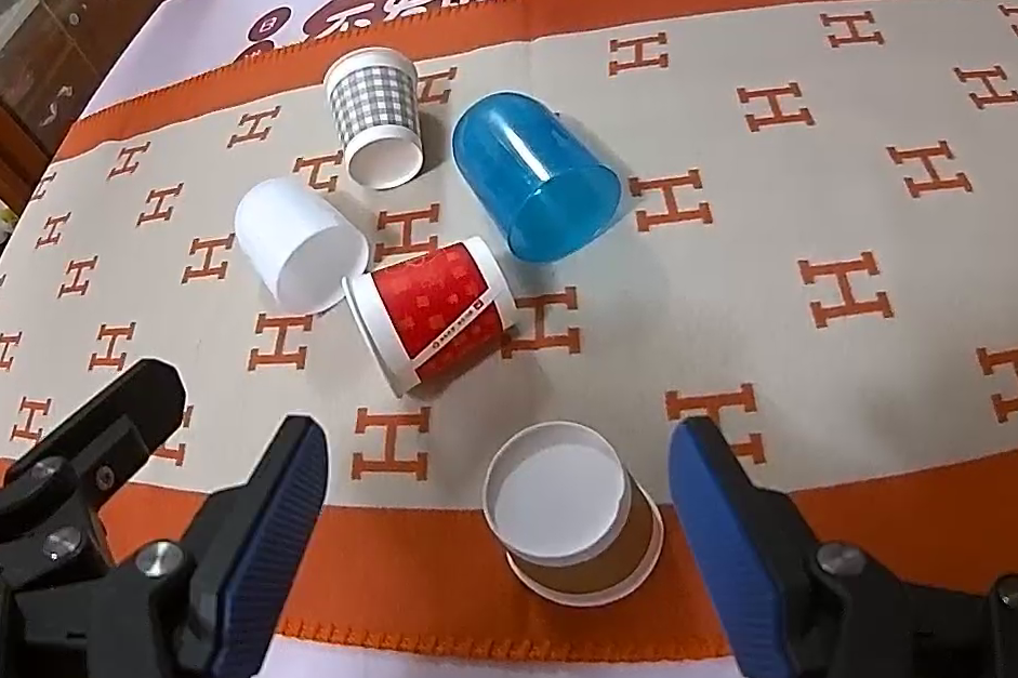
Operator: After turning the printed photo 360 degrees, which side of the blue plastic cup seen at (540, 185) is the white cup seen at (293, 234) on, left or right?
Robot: Left
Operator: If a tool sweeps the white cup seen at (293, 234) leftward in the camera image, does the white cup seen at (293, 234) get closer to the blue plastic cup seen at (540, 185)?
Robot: No
